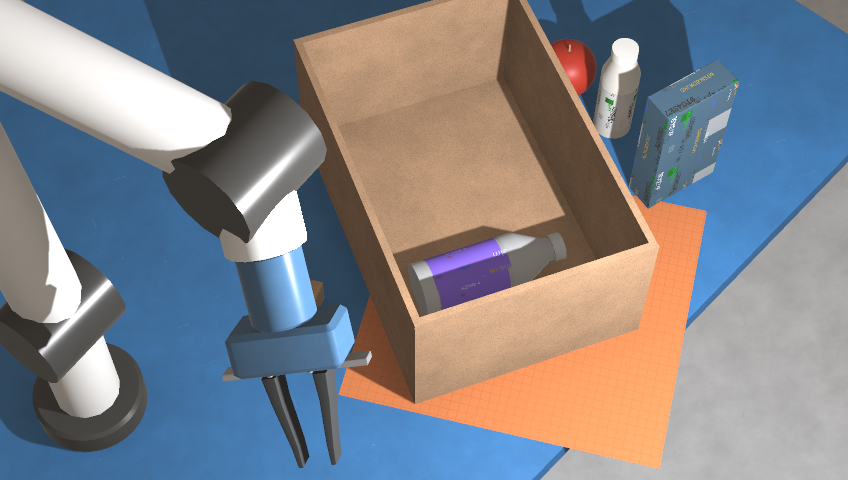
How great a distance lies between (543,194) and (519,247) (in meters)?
0.131

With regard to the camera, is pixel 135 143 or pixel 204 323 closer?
pixel 135 143

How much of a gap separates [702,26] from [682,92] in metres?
0.301

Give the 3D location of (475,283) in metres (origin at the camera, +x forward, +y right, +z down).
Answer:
(1.620, 0.055, 0.047)

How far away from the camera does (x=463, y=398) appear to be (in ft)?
5.273

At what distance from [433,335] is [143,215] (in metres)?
0.426

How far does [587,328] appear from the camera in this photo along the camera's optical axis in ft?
5.263

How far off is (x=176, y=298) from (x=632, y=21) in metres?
0.666

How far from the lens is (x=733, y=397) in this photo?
2342mm

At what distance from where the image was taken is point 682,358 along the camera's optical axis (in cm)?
237.8

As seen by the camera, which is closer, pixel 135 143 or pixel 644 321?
pixel 135 143

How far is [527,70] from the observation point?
68.12 inches

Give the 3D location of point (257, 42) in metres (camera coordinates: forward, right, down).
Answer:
(1.865, -0.205, -0.243)

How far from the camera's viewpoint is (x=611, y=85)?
1.710 m

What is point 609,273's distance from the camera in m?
1.517

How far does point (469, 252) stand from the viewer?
5.350ft

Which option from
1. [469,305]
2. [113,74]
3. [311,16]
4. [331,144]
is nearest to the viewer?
[113,74]

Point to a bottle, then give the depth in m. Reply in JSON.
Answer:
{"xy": [481, 269], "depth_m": 1.621}
